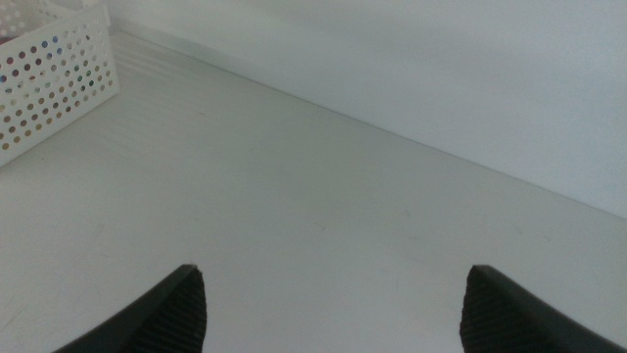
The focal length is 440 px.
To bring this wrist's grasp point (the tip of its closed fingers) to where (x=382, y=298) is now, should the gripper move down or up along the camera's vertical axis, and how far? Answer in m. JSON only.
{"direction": "down", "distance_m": 0.094}

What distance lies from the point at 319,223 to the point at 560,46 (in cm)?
32.4

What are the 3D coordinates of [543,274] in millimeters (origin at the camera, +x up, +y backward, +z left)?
(-106, -485, -250)

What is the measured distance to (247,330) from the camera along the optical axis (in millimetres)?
427

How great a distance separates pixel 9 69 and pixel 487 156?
1.934 feet

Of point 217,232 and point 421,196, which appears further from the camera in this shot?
point 421,196

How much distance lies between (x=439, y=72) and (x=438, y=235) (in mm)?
204

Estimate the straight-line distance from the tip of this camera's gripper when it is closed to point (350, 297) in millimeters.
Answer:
351

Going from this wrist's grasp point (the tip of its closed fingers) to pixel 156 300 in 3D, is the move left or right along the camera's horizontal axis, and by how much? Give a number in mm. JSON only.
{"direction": "left", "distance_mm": 39}

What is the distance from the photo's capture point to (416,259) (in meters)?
0.495

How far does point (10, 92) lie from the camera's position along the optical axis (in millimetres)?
512

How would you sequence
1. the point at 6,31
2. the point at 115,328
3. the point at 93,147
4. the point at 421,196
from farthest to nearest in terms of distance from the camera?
the point at 6,31 → the point at 93,147 → the point at 421,196 → the point at 115,328

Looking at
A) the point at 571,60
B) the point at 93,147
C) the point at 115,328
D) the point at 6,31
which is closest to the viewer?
the point at 115,328

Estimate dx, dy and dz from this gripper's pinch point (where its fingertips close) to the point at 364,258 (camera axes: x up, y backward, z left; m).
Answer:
(-0.059, -0.374, -0.051)

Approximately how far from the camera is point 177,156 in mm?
605

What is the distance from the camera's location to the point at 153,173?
1.902 feet

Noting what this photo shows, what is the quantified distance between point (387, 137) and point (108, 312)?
42.2 centimetres

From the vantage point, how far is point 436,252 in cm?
50.2

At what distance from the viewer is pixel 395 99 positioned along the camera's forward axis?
616 millimetres

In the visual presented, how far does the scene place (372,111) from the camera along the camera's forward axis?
0.647 meters

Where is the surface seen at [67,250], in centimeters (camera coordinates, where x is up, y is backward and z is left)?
(-8.1, -48.6, 26.8)

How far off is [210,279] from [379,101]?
0.338m

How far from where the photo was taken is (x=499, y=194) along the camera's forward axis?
0.572 meters

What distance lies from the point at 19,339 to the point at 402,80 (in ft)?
1.684

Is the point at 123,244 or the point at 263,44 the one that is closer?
the point at 123,244

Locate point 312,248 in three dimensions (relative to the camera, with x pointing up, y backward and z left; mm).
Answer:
(-81, -500, 1)

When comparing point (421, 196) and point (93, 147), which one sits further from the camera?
point (93, 147)
